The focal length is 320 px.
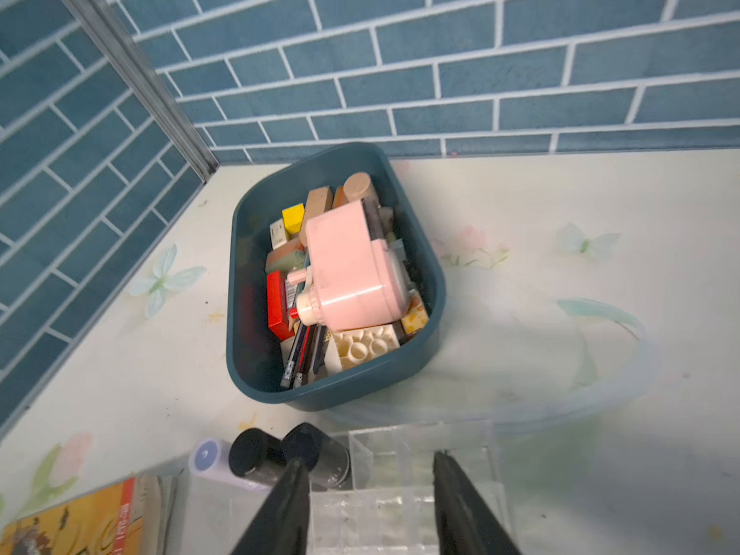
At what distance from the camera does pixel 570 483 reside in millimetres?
186

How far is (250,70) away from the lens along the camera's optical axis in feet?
1.42

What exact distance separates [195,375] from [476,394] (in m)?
0.26

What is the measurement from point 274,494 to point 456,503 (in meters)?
0.04

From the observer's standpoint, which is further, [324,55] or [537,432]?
[324,55]

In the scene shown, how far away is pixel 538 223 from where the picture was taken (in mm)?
296

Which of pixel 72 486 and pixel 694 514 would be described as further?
pixel 72 486

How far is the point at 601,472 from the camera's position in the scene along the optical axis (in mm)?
185

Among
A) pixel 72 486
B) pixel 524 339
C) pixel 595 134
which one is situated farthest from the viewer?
pixel 595 134

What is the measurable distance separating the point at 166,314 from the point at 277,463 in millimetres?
299

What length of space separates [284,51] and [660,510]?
50.6 centimetres

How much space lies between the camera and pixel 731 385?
0.633 ft

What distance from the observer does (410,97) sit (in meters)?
0.38

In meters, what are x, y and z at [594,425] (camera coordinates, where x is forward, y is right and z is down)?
(0.198, 0.139, 0.085)

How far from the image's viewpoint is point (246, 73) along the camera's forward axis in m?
0.44

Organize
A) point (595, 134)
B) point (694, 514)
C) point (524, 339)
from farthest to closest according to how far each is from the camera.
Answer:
point (595, 134) → point (524, 339) → point (694, 514)

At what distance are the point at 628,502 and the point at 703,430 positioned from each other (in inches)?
2.38

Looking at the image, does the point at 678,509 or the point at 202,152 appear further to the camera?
the point at 202,152

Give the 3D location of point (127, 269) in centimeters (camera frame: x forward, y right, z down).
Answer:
(48.7, -37.6, -1.1)

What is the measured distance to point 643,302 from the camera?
23.3 cm

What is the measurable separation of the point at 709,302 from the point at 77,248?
66.8cm

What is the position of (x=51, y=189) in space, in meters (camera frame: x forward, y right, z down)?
(0.404, -0.408, -0.104)

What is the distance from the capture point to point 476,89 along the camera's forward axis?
35.4cm
